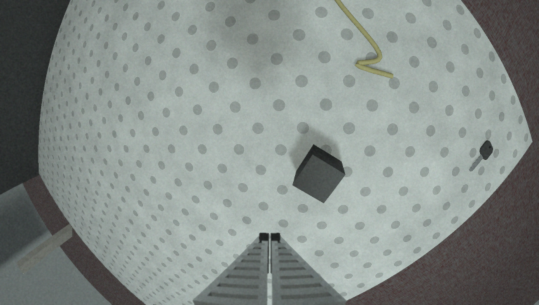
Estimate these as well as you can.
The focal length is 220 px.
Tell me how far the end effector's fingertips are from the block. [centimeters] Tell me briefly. 11 centimeters, roughly.
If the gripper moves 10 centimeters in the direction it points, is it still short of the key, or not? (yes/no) No
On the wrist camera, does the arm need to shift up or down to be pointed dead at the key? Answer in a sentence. Move the hand up.
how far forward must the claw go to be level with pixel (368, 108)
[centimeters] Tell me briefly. 13 centimeters in the pointing direction.
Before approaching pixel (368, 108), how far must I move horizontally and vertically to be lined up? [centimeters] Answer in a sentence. You'd go 11 centimeters to the right and 7 centimeters up.
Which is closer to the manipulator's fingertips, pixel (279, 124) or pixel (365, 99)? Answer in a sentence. Pixel (279, 124) is the nearer one.
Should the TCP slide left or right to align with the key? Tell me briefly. Right, I think.
